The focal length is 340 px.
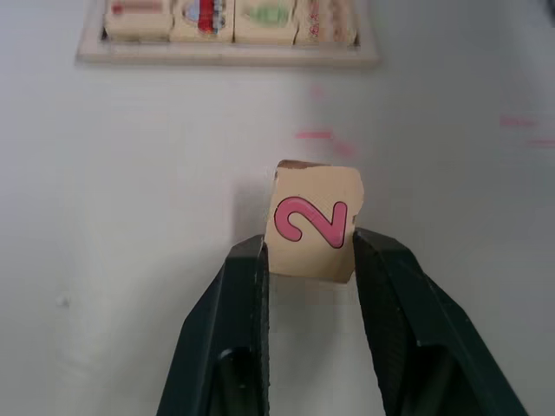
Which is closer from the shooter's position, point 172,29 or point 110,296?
point 110,296

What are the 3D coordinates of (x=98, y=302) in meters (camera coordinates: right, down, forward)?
(-0.052, 0.027, 0.099)

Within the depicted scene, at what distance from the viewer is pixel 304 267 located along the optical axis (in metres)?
0.10

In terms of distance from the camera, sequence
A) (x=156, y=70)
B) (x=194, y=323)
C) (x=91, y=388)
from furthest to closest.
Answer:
(x=156, y=70)
(x=91, y=388)
(x=194, y=323)

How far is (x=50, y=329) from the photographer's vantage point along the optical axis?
0.10 metres

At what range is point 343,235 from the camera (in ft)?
0.32

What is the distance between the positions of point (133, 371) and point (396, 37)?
17.3 cm

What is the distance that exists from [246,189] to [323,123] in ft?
0.14

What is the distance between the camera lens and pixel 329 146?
0.428ft

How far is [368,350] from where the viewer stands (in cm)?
9.7

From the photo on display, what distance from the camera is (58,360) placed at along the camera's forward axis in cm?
9.1

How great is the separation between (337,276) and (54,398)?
0.08m

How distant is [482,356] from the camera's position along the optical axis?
0.06m

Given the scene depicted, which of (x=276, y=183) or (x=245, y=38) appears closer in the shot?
(x=276, y=183)

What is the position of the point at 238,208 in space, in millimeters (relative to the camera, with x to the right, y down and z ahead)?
(-13, 0, 116)

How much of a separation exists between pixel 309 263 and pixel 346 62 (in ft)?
0.33

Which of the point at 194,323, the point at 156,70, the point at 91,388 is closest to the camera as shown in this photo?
the point at 194,323

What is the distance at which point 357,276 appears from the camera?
9.4 centimetres

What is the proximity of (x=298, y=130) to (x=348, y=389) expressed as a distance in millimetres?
90

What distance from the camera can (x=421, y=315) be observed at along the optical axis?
0.204 ft

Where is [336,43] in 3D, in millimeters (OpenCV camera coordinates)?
(27, -74, 152)

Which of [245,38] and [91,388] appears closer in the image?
[91,388]
